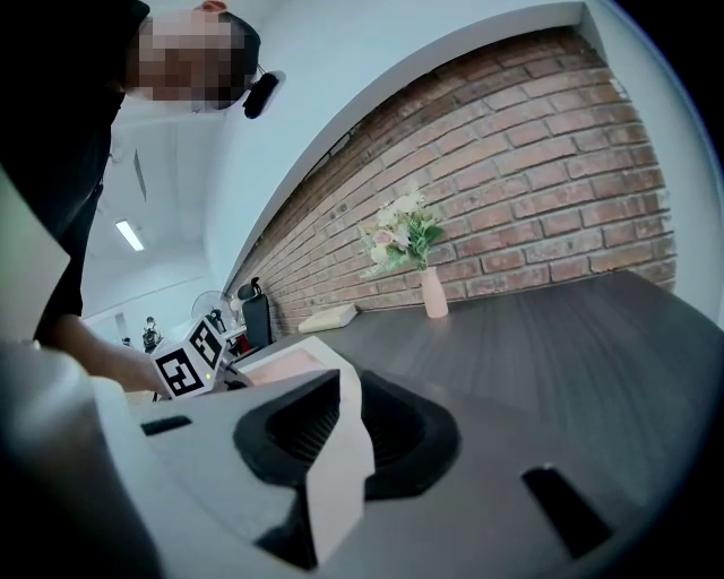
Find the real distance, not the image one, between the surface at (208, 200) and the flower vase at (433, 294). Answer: around 301.1 cm
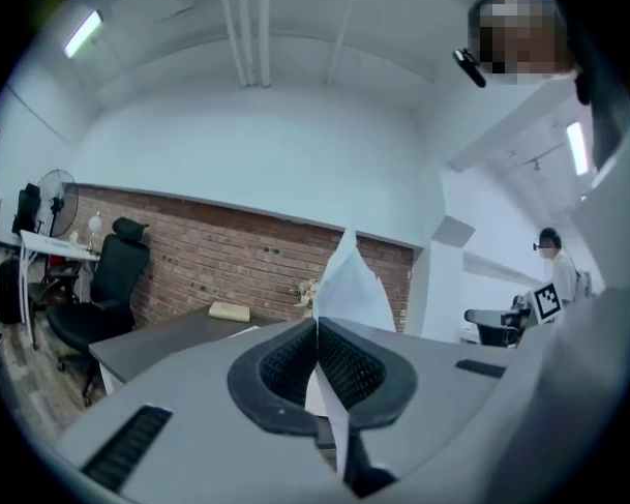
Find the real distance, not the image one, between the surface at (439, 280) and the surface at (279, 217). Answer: around 126.7 cm
